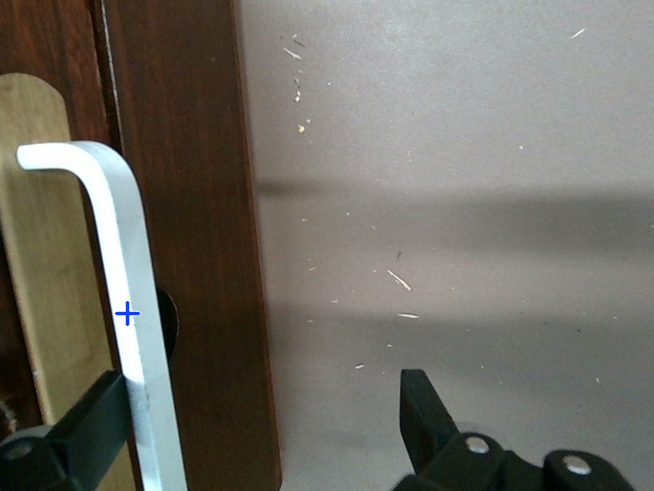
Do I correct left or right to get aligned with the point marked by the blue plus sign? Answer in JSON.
{"value": "left"}
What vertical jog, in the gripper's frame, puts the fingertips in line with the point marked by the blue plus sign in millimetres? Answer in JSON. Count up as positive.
{"up_mm": 36}
